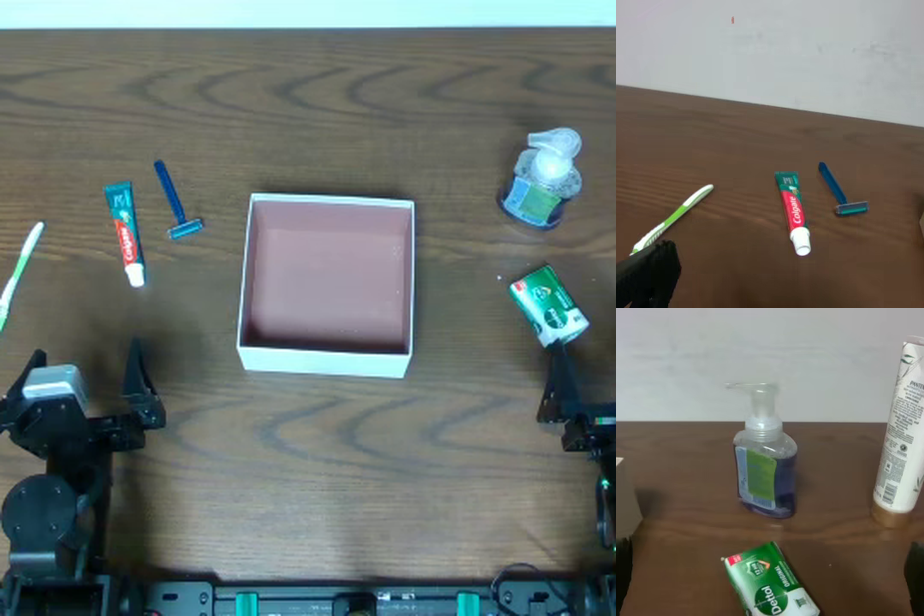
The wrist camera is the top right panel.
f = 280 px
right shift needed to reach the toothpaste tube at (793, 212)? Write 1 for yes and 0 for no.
0
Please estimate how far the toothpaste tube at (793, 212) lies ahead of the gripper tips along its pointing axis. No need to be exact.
Roughly 0.19 m
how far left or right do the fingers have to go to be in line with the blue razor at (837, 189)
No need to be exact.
Right: 0.05 m
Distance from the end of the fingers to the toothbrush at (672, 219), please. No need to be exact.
Roughly 0.26 m
